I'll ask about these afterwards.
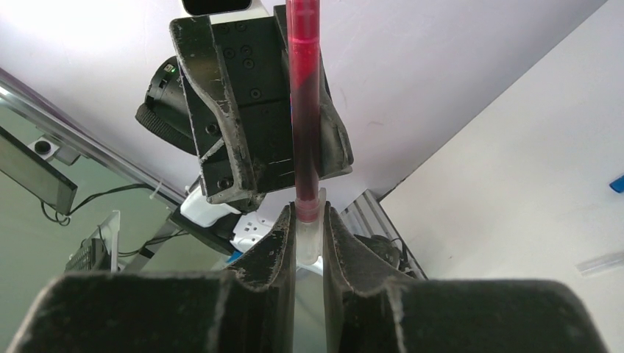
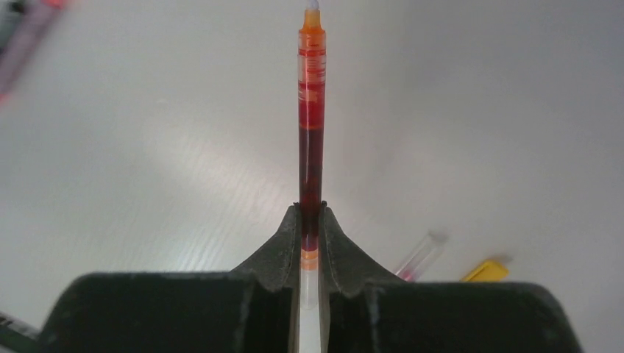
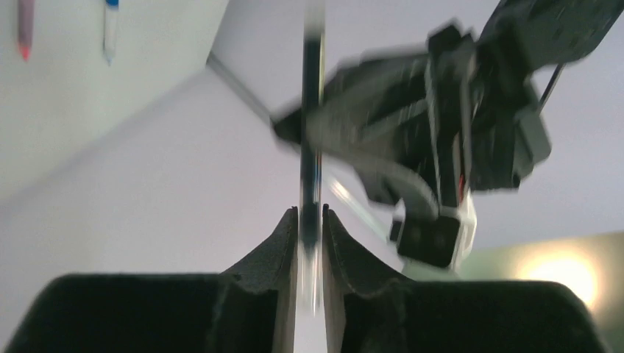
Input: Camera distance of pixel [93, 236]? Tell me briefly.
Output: 70.9 centimetres.
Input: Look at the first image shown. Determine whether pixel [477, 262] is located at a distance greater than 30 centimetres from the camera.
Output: yes
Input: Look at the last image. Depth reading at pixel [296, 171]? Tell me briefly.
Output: Estimated at 103.2 centimetres.
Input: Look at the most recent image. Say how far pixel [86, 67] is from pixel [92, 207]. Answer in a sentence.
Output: It comes to 35.9 centimetres.
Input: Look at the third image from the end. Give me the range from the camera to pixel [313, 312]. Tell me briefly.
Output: Maybe 65.7 centimetres.
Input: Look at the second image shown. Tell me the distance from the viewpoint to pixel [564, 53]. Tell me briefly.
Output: 16.9 centimetres from the camera.
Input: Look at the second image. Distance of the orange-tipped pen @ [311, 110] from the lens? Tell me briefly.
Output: Approximately 11.4 centimetres.
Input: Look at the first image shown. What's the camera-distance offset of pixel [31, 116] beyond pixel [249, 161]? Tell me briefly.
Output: Looks like 40.3 centimetres.
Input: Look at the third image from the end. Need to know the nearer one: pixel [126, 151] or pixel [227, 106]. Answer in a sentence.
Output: It's pixel [227, 106].
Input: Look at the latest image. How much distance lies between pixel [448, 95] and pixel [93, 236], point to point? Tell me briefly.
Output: About 80.5 centimetres.
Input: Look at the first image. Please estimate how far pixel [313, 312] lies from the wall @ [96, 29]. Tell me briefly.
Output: roughly 66.1 centimetres
